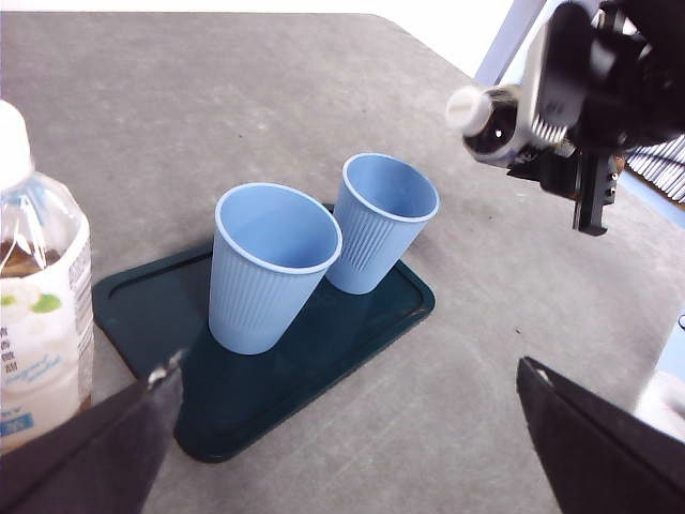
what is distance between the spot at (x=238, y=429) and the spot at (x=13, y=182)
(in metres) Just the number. 0.226
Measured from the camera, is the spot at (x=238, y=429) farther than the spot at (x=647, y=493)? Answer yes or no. Yes.
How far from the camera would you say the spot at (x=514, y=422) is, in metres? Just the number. 0.420
